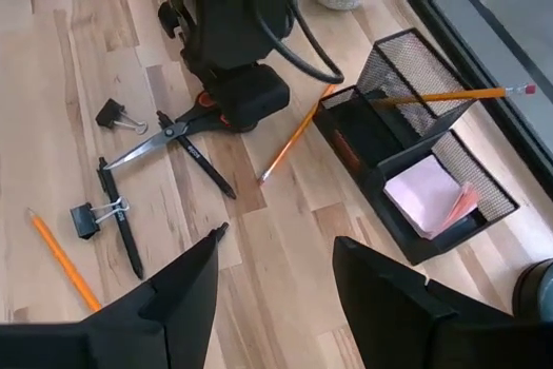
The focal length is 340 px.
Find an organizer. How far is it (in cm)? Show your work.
Location: (381, 137)
Edges: (364, 68), (477, 232)
Apparent size = √((477 - 364)² + (232 - 68)²) = 199 px
True size ≈ 20.8 cm
Distance from the camera = focal length · true size / apparent size = 340 · 20.8 / 199 = 35.5 cm
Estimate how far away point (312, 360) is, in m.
0.311
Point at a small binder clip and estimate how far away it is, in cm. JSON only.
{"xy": [86, 220], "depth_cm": 34.0}
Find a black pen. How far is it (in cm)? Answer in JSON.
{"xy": [163, 119], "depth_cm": 39.9}
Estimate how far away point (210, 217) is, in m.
0.360
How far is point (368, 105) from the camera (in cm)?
38.5
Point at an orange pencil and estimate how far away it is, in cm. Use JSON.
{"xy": [75, 277], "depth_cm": 32.5}
